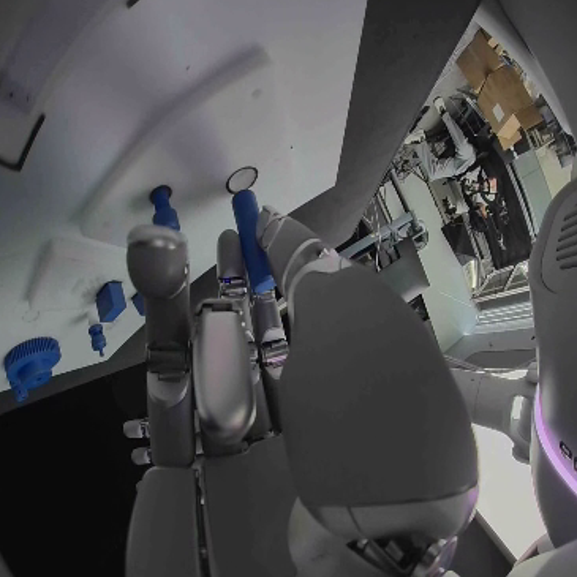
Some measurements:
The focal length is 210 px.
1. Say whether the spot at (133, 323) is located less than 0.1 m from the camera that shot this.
nope
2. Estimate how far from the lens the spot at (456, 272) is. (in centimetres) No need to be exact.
262 cm
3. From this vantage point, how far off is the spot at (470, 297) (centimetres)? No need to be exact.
261 cm
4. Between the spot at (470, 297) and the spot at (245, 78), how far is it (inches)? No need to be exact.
152 in
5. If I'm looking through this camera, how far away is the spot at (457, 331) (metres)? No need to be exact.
2.70 m
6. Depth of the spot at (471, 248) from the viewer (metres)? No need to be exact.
2.13 m
